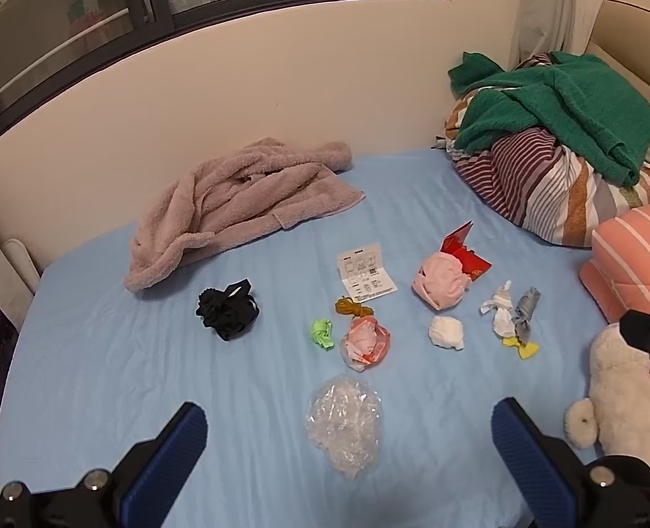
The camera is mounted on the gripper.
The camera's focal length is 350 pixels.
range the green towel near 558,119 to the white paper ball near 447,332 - 21.2 inches
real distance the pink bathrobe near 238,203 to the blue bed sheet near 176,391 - 17.5 inches
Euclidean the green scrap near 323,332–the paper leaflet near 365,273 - 6.6 inches
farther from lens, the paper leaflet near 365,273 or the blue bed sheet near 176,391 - The paper leaflet
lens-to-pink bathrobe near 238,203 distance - 31.5 inches
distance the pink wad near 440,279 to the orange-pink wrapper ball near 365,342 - 6.9 inches
